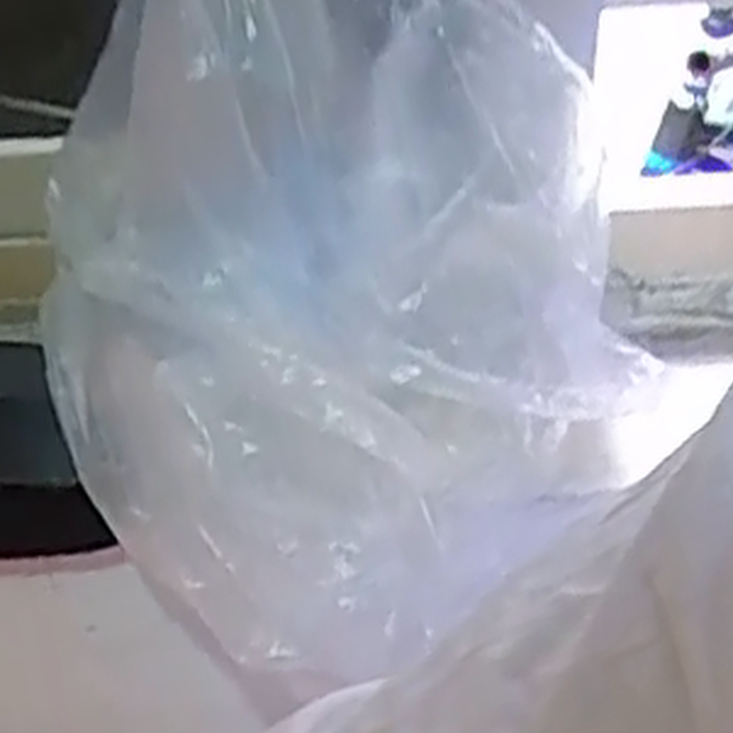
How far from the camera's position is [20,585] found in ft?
1.666

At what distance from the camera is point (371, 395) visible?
0.412m

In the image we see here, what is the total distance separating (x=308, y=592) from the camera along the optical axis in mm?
422

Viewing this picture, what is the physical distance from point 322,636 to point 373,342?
0.304 feet

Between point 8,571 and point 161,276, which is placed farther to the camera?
point 8,571

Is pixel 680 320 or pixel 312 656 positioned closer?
pixel 312 656

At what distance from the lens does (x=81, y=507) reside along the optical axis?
1.583 ft

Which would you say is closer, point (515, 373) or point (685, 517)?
point (685, 517)

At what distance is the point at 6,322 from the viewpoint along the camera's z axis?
1.885 ft

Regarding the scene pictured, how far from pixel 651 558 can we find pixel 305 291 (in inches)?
6.99

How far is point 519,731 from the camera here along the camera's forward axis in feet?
0.923

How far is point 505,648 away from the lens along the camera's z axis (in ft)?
0.969

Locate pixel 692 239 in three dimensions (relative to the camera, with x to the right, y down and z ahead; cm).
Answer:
(13.2, -5.1, 55.8)

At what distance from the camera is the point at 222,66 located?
1.306 feet

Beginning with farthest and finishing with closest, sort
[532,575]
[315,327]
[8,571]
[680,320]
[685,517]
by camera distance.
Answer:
[680,320] > [8,571] > [315,327] > [532,575] > [685,517]

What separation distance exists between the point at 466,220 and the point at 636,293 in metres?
0.160

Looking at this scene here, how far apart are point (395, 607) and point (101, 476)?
10.6 centimetres

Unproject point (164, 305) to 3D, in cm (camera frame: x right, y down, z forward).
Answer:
(-6.3, -1.9, 42.8)

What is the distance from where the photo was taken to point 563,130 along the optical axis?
44.7 cm

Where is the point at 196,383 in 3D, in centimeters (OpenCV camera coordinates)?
(-5.3, 0.5, 42.3)

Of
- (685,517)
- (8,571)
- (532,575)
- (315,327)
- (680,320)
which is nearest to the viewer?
(685,517)

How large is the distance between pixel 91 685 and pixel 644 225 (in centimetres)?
28.8

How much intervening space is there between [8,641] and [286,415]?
181 mm
